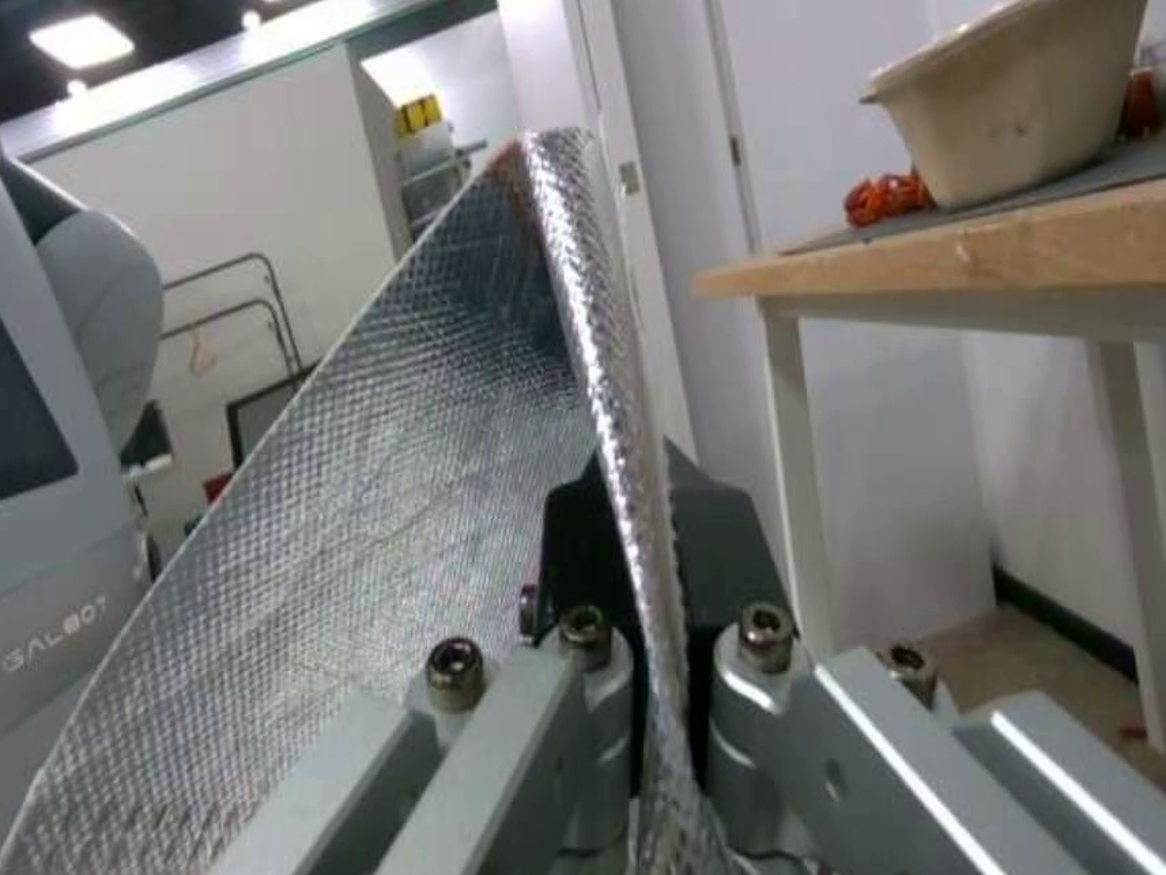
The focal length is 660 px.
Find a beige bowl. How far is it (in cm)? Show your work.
Location: (1007, 104)
Opposite edges: (1007, 4), (1088, 161)
Size in pixels = √((1088 - 1007)² + (161 - 4)²) = 177 px
Real size ≈ 7.8 cm
Depth = focal length × real size / size in pixels = 660 × 7.8 / 177 = 29.1 cm
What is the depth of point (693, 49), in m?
1.210
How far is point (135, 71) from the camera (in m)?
4.171
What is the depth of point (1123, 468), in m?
0.931
